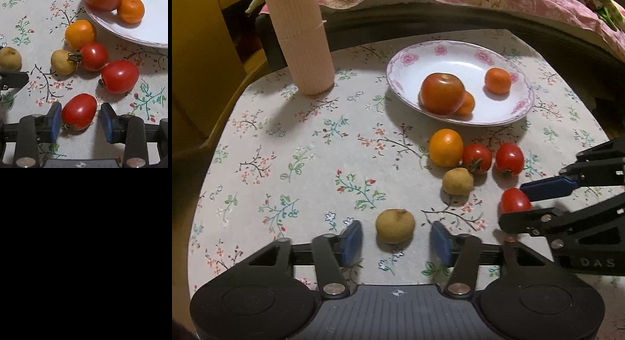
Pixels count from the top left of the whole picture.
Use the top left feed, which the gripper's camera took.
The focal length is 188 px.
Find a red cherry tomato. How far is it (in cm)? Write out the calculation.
Position in the image: (79, 111)
Endpoints: (71, 127), (88, 94)
Apparent size = sqrt((88 - 71)^2 + (127 - 94)^2) = 37 px
True size ≈ 3.2 cm
Distance from the camera = focal length * true size / apparent size = 188 * 3.2 / 37 = 16.3 cm
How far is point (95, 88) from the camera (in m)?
0.182
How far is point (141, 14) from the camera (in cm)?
18.9
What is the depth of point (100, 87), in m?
0.181
